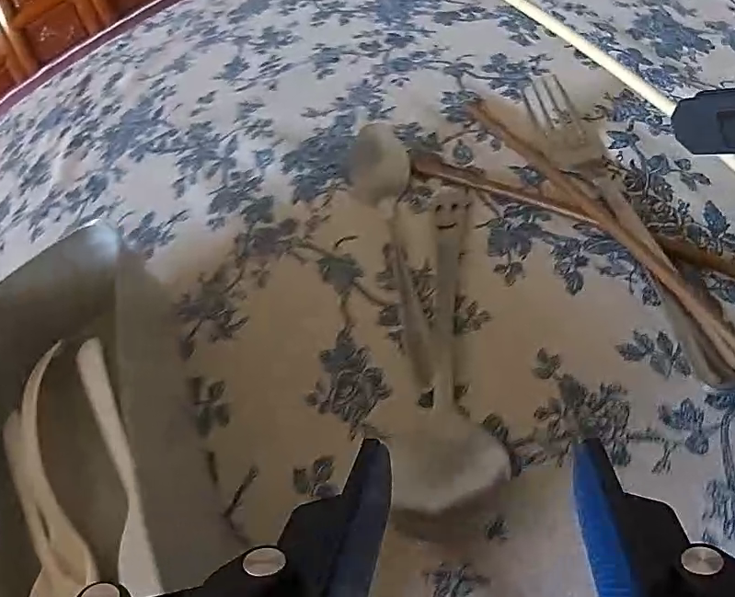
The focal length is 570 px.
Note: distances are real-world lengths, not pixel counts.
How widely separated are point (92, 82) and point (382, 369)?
1.644 ft

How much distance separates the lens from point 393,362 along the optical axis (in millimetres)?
209

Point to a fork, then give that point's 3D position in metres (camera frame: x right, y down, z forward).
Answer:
(562,120), at (0.096, -0.091, 0.265)

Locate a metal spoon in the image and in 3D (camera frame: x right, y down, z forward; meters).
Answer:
(452,452), at (0.027, 0.050, 0.178)

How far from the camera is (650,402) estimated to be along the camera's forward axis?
0.17 m

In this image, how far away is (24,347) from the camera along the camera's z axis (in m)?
0.26

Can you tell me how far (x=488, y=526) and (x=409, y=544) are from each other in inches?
1.00

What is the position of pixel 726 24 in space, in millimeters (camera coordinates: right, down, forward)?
(232, -192, 294)

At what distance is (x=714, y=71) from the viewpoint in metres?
0.27

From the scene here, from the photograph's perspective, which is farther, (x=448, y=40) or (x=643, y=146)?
(x=448, y=40)

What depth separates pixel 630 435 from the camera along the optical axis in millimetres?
165

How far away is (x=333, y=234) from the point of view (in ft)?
0.86

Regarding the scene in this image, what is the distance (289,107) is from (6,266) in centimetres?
23.2

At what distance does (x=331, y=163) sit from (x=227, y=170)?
0.232 ft

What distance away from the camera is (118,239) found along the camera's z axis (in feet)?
0.72

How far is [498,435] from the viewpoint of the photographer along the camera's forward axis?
0.18 meters

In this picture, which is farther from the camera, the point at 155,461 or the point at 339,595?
the point at 155,461

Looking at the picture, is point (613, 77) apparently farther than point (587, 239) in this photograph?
Yes

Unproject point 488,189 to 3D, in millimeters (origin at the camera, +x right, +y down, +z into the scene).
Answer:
(53, -49, 247)
